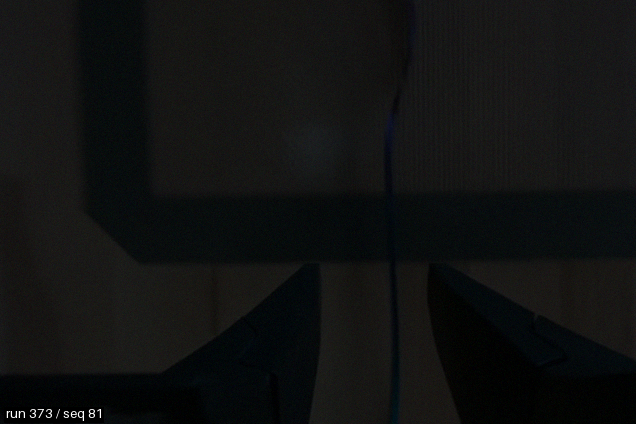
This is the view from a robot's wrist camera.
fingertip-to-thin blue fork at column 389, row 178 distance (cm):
5.4
